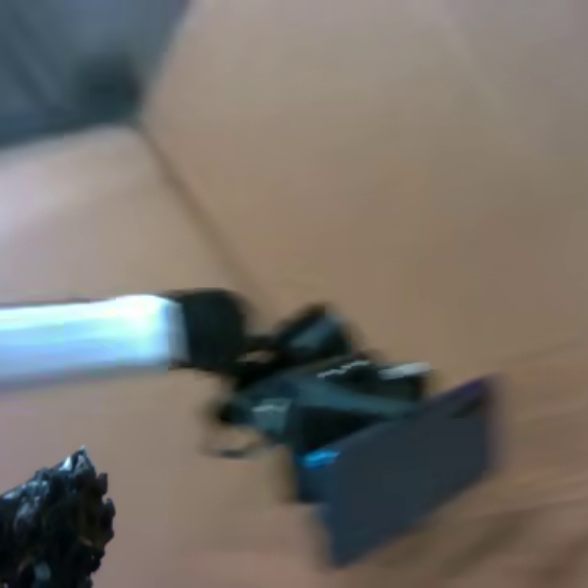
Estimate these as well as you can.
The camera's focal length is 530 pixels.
how much do we shift the wrist sideways to center the fingers on the phone
Measure in cm. Use signs: + is right. 1.7
Need depth of the phone from the camera. Measure in cm. 32.4
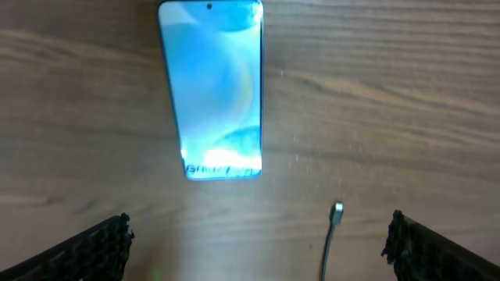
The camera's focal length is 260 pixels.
how much do we shift the wrist sideways to center the fingers on the phone
Measure in cm. Count right as positive. -3.0
Need depth of the charger from the camera. Measure in cm. 31.7
